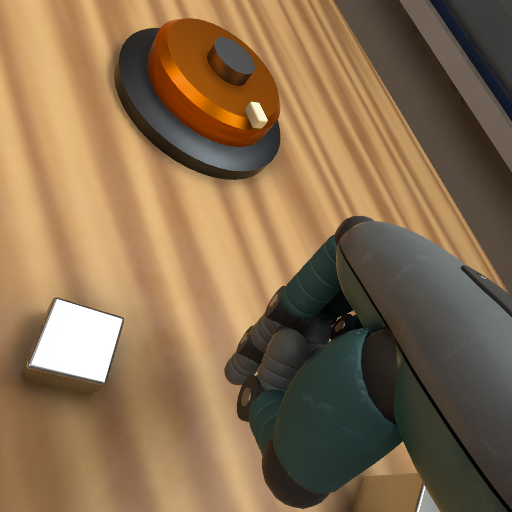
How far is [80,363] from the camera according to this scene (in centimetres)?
18.2

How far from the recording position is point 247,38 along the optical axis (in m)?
0.444

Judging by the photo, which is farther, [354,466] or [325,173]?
[325,173]

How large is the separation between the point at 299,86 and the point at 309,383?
0.427 m

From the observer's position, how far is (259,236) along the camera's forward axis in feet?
1.033

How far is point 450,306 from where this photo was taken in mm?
88

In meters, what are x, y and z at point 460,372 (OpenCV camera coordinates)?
(0.039, 0.022, 0.076)

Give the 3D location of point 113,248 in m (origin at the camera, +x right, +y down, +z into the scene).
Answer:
(-0.086, -0.005, 0.241)

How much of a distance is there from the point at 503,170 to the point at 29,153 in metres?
1.768

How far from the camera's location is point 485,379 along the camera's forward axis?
7.3cm

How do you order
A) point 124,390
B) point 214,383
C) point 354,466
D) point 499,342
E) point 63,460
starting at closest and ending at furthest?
point 499,342
point 354,466
point 63,460
point 124,390
point 214,383

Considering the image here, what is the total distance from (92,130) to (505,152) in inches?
60.55

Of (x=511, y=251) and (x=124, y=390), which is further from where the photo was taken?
(x=511, y=251)

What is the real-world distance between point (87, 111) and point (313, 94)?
0.930ft

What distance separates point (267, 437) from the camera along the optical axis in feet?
0.414

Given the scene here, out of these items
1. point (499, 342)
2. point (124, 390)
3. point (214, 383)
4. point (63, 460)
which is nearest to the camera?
point (499, 342)

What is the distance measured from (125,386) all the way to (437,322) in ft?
0.565

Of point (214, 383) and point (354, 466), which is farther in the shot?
point (214, 383)

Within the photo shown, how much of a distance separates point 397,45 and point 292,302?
2032 mm

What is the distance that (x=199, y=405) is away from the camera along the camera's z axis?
0.745ft

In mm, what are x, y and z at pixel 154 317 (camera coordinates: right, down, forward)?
(-60, 36, 236)

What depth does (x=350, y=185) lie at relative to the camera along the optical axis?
426mm

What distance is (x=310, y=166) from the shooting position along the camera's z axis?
400 mm
